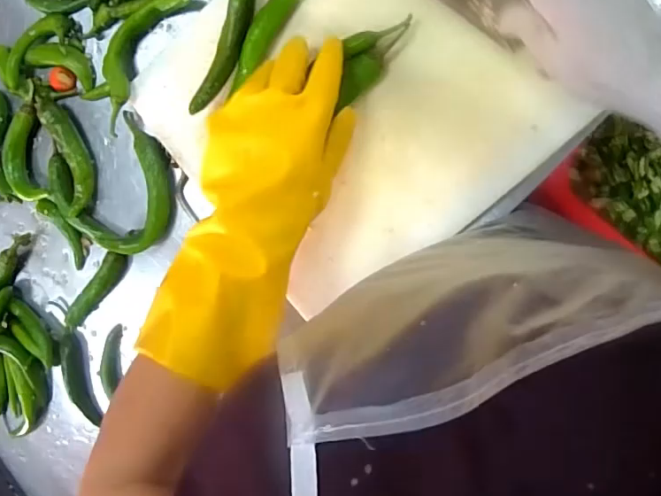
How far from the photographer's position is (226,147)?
389 mm

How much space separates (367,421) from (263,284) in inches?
6.93

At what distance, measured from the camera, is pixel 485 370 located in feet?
0.662

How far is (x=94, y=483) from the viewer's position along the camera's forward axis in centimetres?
30.1

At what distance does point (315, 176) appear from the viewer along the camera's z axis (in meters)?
0.392

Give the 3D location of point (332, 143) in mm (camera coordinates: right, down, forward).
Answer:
(1, -80, 413)

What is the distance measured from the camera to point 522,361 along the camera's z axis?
19.2 cm

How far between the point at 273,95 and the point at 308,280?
0.177m

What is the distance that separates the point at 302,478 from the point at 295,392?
45mm

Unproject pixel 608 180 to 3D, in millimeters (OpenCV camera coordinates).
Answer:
(490, -122, 865)

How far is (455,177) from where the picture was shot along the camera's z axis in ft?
1.478

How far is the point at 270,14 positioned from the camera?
0.445m

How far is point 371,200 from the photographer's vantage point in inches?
18.45

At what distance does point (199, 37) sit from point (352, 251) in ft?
0.803

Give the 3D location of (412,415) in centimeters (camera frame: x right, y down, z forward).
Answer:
(3.3, 6.6, 20.7)

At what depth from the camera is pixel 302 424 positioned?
22.1 centimetres

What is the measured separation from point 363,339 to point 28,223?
487 millimetres
